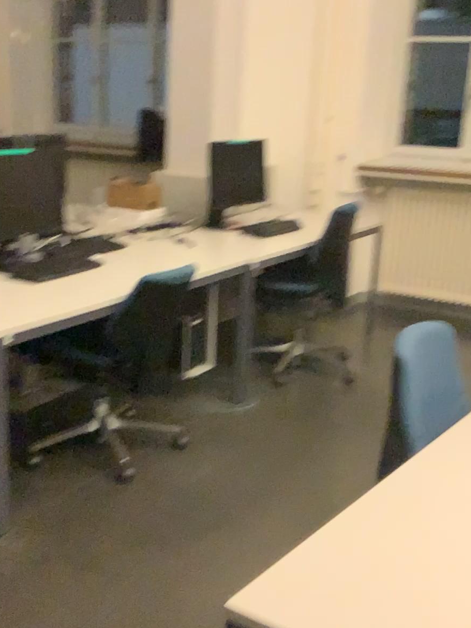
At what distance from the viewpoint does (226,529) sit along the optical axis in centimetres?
302

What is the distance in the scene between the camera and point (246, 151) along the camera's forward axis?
195 inches

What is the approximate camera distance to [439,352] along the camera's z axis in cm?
212

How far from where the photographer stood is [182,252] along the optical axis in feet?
13.1

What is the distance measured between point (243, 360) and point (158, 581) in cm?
216

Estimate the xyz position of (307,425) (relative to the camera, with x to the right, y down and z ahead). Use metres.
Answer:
(0.33, 0.52, 4.01)

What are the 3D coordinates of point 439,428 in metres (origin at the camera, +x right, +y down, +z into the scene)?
(0.50, 0.28, 2.12)

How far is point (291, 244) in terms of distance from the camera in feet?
14.7

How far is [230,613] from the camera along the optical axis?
4.31ft

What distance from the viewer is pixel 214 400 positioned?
4208 mm

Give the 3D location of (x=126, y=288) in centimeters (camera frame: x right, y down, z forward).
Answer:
(-41, -10, 320)

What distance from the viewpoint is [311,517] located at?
3159 mm

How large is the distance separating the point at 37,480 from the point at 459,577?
2.16 meters

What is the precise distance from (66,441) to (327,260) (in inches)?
67.7

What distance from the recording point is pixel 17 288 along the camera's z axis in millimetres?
3266

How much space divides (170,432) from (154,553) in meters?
1.01
